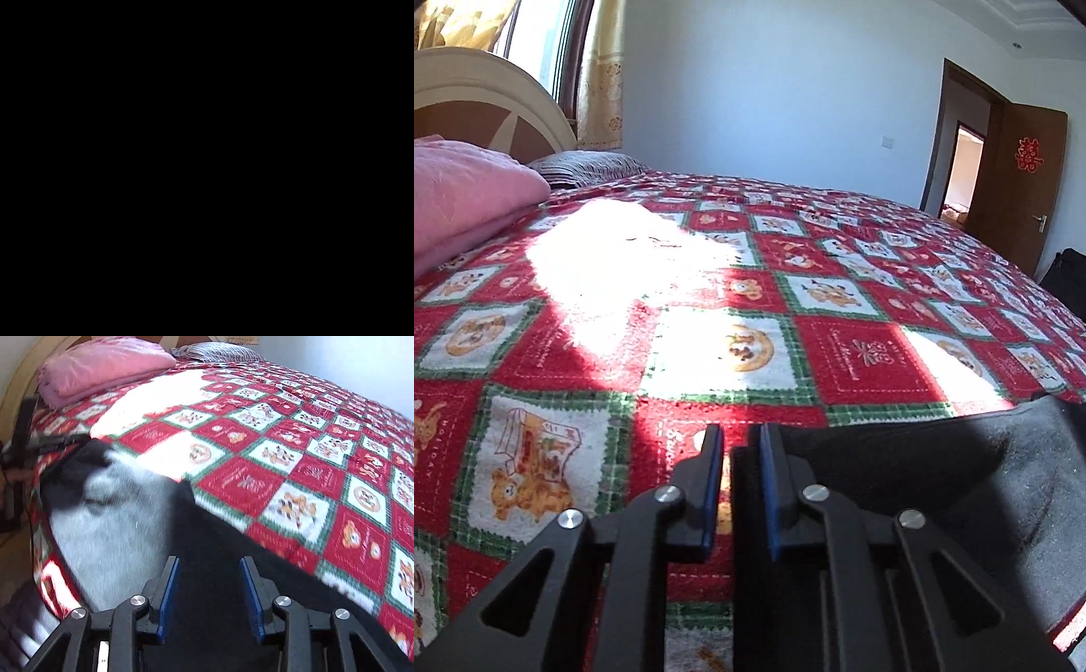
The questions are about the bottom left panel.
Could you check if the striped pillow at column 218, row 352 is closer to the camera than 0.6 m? no
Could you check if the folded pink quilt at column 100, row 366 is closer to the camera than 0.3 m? no
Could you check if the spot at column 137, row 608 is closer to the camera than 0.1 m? yes
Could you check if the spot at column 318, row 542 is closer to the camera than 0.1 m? no
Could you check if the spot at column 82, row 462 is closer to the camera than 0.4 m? yes
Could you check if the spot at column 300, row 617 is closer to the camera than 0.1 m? yes
